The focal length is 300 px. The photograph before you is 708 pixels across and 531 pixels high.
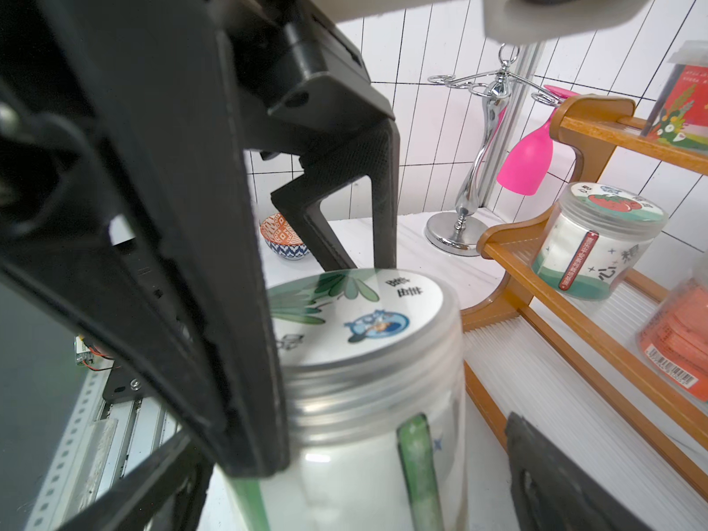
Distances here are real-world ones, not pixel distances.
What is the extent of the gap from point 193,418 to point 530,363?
468mm

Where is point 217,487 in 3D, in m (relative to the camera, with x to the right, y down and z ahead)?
(-0.133, 0.201, 0.290)

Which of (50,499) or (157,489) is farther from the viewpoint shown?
(50,499)

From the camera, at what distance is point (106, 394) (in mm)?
344

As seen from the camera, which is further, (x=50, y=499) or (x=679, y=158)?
(x=50, y=499)

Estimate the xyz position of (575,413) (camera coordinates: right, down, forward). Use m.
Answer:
(0.280, 0.174, 0.369)

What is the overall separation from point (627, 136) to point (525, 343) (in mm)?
298

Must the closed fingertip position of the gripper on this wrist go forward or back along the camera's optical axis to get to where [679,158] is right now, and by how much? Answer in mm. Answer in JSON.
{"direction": "forward", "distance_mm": 123}

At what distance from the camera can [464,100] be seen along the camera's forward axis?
2.278ft

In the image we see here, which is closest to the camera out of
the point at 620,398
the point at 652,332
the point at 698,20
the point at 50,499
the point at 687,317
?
the point at 687,317

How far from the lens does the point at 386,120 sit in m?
0.11

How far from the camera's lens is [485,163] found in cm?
76.8

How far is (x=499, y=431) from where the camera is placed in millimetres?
333

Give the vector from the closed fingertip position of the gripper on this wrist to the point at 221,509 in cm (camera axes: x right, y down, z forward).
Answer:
(-12.5, 16.1, 18.2)

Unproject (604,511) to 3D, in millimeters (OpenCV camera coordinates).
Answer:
(51, 47, 59)

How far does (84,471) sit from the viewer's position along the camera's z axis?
0.29 metres

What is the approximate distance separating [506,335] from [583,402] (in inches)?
4.70

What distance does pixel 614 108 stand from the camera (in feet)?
0.98

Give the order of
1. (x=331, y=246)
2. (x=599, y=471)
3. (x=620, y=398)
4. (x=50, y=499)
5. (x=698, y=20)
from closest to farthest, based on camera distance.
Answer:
(x=331, y=246) < (x=50, y=499) < (x=599, y=471) < (x=620, y=398) < (x=698, y=20)

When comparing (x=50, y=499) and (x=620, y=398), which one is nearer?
(x=50, y=499)

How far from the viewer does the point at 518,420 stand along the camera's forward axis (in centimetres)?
9.0

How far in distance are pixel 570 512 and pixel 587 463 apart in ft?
1.21

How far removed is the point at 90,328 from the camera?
0.06m

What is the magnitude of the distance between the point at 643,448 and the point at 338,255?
445mm

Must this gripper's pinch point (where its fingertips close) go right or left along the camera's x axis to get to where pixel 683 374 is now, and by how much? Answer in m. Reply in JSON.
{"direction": "right", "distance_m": 0.250}

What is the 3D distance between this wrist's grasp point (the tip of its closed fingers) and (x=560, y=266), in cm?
29.1

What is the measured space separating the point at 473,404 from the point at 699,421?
201 mm
